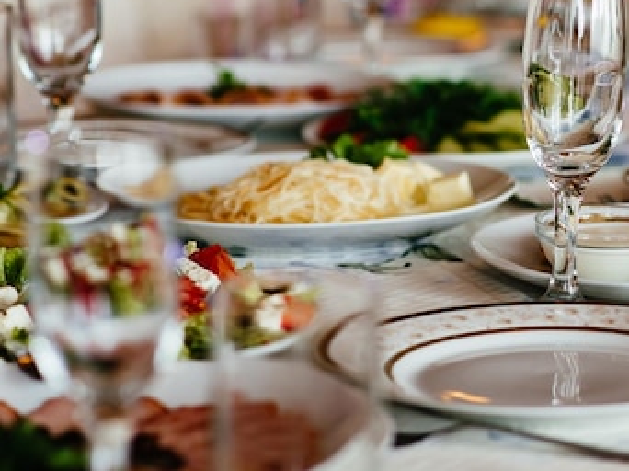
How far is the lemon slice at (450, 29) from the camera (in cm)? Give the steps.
Endpoints: (418, 19), (488, 41)
Actual size: about 7.9 cm
Size in the image = sqrt((488 - 418)^2 + (41 - 19)^2) = 73 px
Focal length: about 2470 px
Depth = focal length * actual size / size in the image = 2470 * 7.9 / 73 = 267.3 cm
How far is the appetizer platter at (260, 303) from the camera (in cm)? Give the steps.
Endpoints: (176, 299), (317, 299)
Actual size: about 6.1 cm
Size in the image = 317 - 176 = 141 px
Depth = focal length * actual size / size in the image = 2470 * 6.1 / 141 = 106.9 cm
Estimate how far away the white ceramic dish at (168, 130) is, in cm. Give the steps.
Endpoints: (17, 128), (256, 145)
Actual size: about 18.2 cm
Size in the image = sqrt((256 - 17)^2 + (145 - 128)^2) = 240 px
Depth = focal length * actual size / size in the image = 2470 * 18.2 / 240 = 187.3 cm
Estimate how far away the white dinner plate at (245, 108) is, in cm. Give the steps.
Endpoints: (86, 82), (376, 82)
Actual size: about 24.9 cm
Size in the image = 376 - 86 = 290 px
Depth = focal length * actual size / size in the image = 2470 * 24.9 / 290 = 212.1 cm
